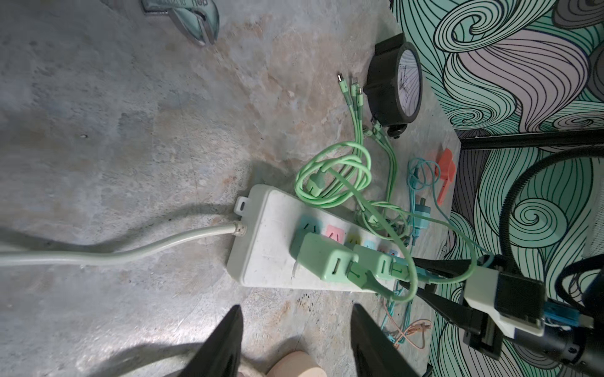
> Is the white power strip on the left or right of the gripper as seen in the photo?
left
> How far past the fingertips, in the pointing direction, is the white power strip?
6.9 centimetres
